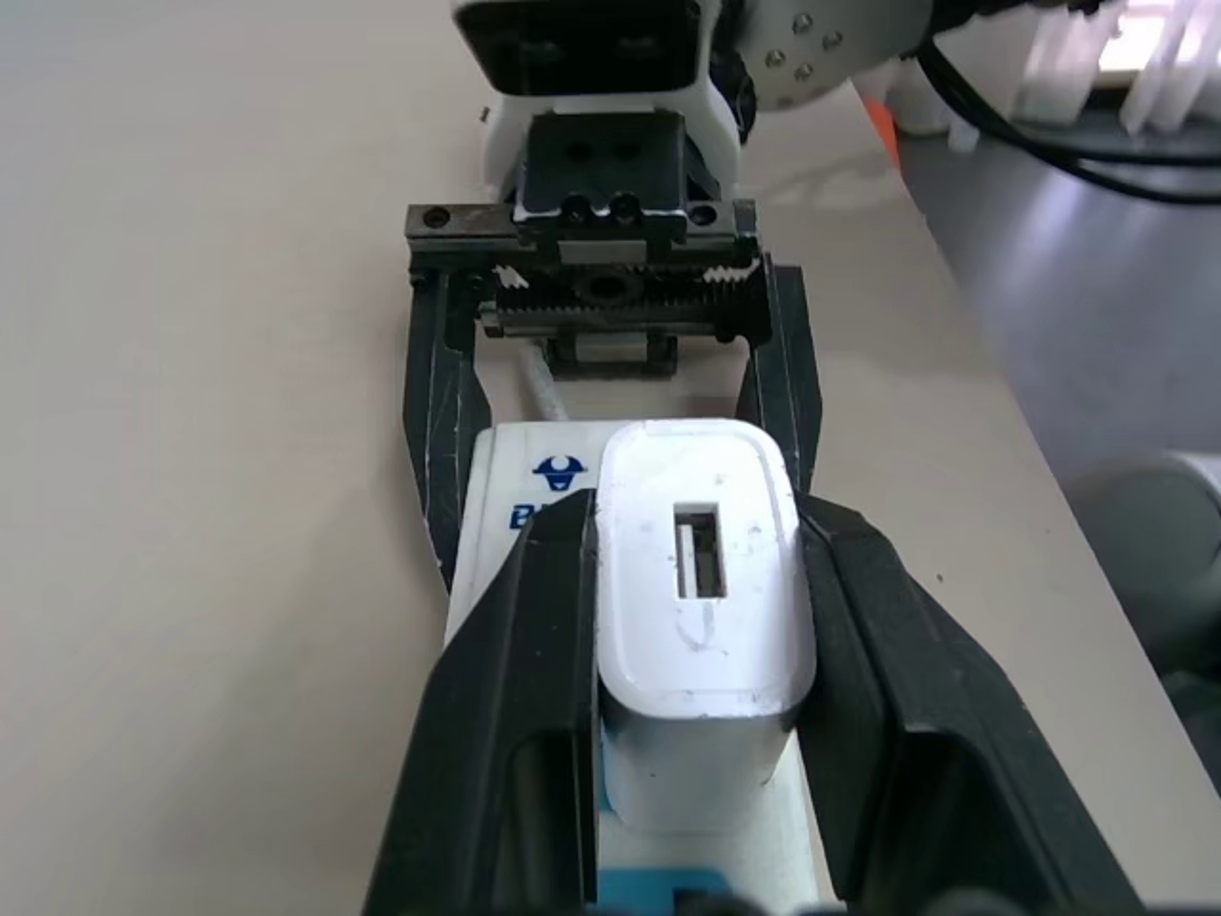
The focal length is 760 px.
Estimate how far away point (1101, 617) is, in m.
0.17
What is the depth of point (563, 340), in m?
0.20
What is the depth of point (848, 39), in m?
0.22
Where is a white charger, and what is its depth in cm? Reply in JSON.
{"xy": [706, 628], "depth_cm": 8.0}
